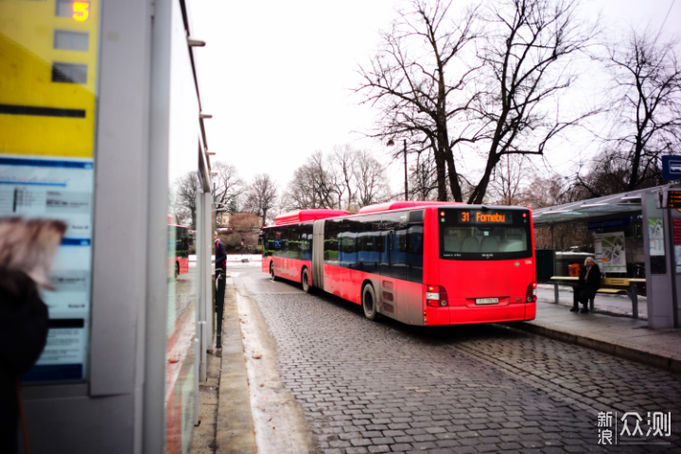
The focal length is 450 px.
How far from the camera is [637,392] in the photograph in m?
5.68

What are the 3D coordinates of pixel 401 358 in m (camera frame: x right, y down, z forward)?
(1.01, 2.20, 7.44)

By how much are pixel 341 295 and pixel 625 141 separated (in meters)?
14.3

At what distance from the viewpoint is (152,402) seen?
1.90 metres

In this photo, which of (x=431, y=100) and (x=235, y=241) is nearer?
(x=431, y=100)

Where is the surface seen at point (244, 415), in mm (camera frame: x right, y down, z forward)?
(-991, 1948, 4617)

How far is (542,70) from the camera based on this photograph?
1794 cm

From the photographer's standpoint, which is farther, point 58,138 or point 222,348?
point 222,348

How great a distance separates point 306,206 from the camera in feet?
203

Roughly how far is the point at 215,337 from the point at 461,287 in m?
4.72

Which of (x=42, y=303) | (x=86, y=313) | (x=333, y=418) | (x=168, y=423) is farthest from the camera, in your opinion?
(x=333, y=418)

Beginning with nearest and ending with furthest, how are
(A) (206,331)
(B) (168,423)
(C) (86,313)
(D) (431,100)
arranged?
1. (C) (86,313)
2. (B) (168,423)
3. (A) (206,331)
4. (D) (431,100)

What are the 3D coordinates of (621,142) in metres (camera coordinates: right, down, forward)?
(12.01, -3.61, 19.09)

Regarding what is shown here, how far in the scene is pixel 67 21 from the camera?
1.75 metres

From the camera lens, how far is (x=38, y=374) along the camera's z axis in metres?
1.70

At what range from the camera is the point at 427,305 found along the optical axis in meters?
8.70

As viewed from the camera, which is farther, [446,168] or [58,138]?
[446,168]

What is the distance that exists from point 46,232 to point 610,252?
53.5 ft

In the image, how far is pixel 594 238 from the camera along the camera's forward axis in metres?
15.1

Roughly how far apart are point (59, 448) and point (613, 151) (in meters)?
22.2

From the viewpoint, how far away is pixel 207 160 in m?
5.96

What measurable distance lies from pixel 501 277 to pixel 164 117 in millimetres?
8307

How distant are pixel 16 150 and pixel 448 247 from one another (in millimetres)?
7962
